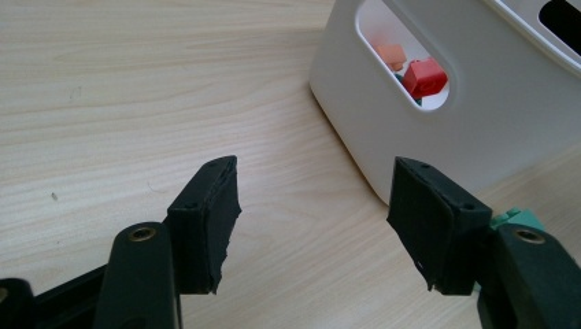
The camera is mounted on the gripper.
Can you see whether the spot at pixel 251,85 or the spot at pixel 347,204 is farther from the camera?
The spot at pixel 251,85.
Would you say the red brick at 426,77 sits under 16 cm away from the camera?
Nope.
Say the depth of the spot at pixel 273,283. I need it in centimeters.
Roughly 18.3 cm.
